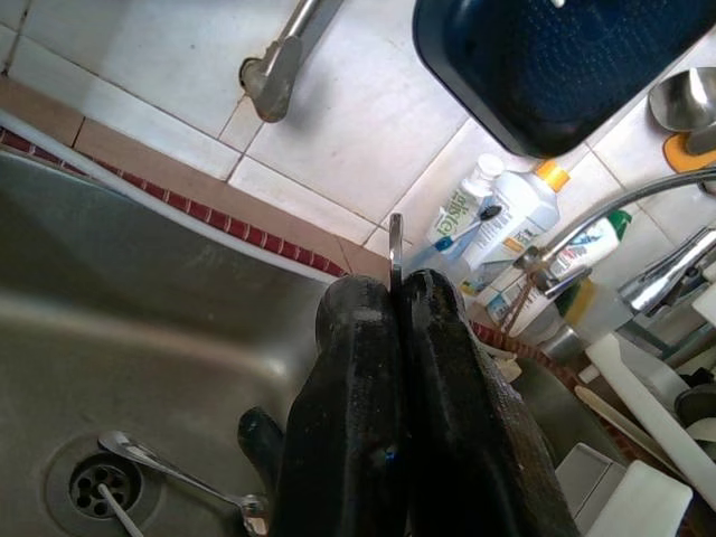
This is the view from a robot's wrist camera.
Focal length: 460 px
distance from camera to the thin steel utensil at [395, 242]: 111 millimeters
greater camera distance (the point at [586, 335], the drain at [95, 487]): The point at [586, 335]
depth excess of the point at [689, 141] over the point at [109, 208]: 250 millimeters
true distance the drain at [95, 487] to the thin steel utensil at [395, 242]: 342 millimeters
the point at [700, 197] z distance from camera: 709 millimeters
